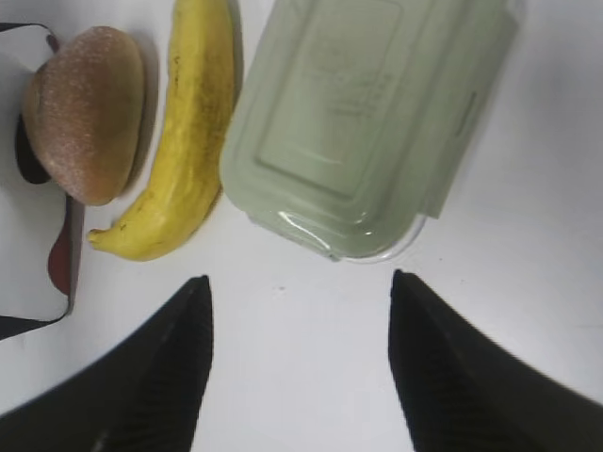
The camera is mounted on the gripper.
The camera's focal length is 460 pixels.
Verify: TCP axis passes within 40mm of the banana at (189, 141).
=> No.
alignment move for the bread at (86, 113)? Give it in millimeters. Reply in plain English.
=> The offset is 121mm to the left and 11mm up.
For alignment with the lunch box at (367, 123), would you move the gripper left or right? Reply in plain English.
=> Pretty sure it's right.
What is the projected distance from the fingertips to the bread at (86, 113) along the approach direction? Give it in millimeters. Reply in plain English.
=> About 175mm, forward only.
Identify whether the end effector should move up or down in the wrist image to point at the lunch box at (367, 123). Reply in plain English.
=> It has to go up to point at the lunch box at (367, 123).
